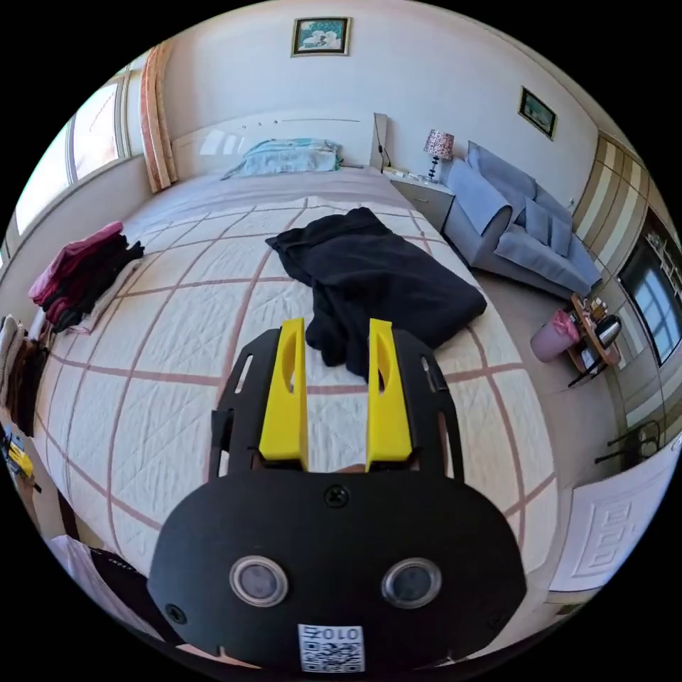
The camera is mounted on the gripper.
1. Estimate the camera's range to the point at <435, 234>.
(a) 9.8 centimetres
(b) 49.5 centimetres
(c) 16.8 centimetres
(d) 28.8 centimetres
(b) 49.5 centimetres
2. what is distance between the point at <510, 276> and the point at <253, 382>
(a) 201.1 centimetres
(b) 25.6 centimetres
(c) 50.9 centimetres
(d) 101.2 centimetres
(a) 201.1 centimetres
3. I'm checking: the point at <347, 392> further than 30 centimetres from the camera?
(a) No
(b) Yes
(a) No
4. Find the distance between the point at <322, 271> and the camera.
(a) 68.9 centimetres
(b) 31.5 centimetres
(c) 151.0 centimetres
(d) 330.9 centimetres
(b) 31.5 centimetres
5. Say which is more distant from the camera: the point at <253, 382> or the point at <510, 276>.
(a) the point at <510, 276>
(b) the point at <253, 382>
(a) the point at <510, 276>
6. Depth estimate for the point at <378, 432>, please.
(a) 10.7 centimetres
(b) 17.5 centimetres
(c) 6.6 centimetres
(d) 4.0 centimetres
(c) 6.6 centimetres
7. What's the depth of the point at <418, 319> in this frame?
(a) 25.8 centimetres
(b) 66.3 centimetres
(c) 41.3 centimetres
(a) 25.8 centimetres
